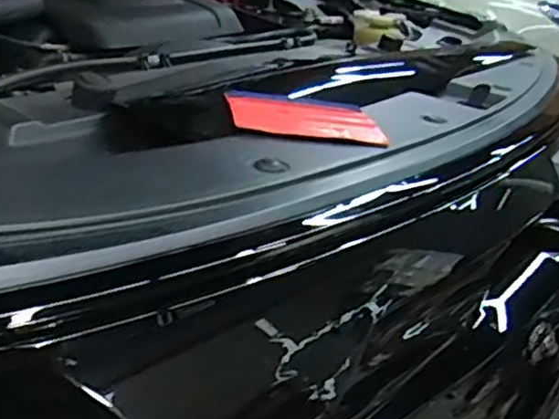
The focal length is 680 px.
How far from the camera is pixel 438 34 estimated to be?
3.599ft

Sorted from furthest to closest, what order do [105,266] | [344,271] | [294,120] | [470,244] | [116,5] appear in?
1. [470,244]
2. [344,271]
3. [116,5]
4. [294,120]
5. [105,266]

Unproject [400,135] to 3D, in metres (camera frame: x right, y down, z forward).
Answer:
(0.092, -0.057, 0.520)

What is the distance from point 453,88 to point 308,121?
30.1cm

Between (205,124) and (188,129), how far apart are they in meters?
0.011

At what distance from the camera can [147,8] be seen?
860 millimetres

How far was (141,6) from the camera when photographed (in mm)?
856

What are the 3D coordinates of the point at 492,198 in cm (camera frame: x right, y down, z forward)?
(30.1, -1.6, 97.2)

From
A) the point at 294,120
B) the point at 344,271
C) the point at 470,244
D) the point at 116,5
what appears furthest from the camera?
the point at 470,244

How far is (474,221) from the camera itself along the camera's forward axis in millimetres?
1021

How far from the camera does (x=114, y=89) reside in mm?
481

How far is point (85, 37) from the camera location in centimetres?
71.9

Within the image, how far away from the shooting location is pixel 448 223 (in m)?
1.058

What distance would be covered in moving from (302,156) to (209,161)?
0.061m

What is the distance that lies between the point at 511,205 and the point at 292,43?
38.8 centimetres

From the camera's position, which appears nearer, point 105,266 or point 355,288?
point 105,266

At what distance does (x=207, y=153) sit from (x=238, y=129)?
4.8 centimetres

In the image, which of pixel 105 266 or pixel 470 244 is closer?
pixel 105 266

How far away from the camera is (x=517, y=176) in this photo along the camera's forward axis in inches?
35.81

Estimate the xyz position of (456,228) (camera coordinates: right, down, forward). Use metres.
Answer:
(0.270, 0.028, 1.052)

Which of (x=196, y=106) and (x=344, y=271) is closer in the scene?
(x=196, y=106)

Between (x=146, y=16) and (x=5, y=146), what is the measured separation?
47.9 centimetres
